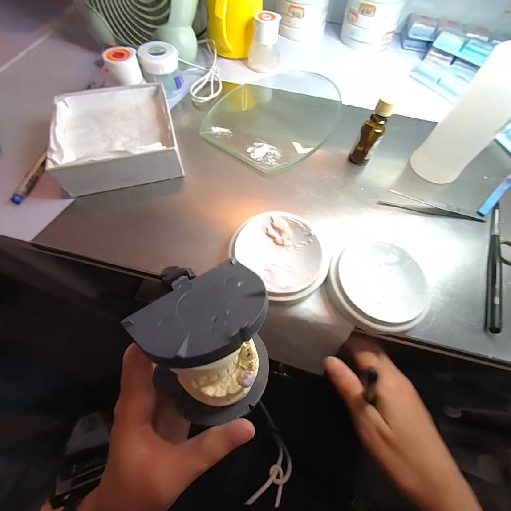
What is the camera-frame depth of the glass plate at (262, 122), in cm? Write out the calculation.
Opposite edges: (202, 122), (336, 122)
Real size parallel to the image plane ≈ 19.0 cm
Apparent size = 336 − 202 = 134 px
Focal length ≈ 250 px
Distance from the camera = focal length × real size ÷ apparent size = 250 × 19.0 ÷ 134 = 35.4 cm
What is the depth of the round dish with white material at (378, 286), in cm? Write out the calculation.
Opposite edges: (326, 288), (430, 288)
Real size parallel to the image plane ≈ 9.7 cm
Apparent size = 430 − 326 = 104 px
Distance from the camera = focal length × real size ÷ apparent size = 250 × 9.7 ÷ 104 = 23.3 cm
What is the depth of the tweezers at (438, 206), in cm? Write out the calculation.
Opposite edges: (381, 200), (480, 221)
Real size parallel to the image plane ≈ 11.6 cm
Apparent size = √((480 − 381)² + (221 − 200)²) = 101 px
Distance from the camera = focal length × real size ÷ apparent size = 250 × 11.6 ÷ 101 = 28.7 cm
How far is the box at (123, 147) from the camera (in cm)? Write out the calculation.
Opposite edges: (46, 155), (174, 130)
Real size parallel to the image plane ≈ 15.2 cm
Apparent size = √((174 − 46)² + (155 − 130)²) = 130 px
Distance from the camera = focal length × real size ÷ apparent size = 250 × 15.2 ÷ 130 = 29.2 cm
